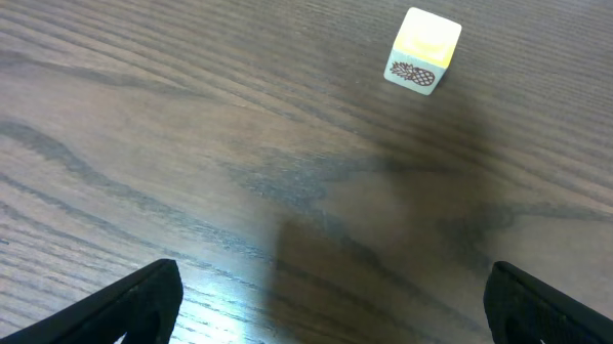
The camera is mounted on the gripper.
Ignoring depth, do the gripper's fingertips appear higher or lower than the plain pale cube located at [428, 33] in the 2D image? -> In the 2D image, the gripper's fingertips appear lower than the plain pale cube located at [428, 33].
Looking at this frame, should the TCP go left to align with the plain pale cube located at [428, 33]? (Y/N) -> N
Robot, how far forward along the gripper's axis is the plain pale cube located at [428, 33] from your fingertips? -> 11.1 centimeters ahead.
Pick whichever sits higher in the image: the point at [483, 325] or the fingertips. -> In the image, the fingertips appear higher than the point at [483, 325].
